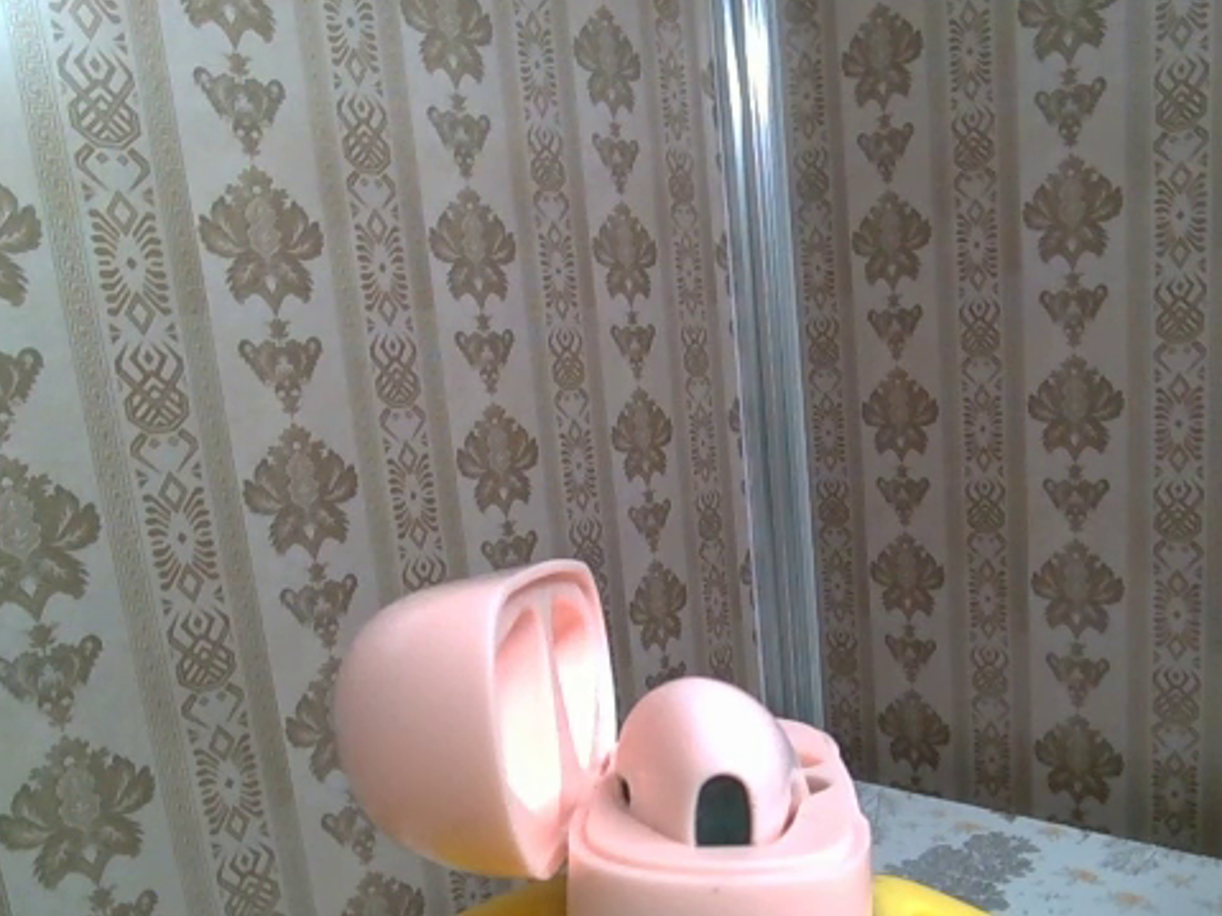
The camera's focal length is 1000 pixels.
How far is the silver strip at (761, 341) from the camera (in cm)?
84.4
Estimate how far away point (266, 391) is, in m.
0.537
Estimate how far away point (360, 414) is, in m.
0.581
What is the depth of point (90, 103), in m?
0.463
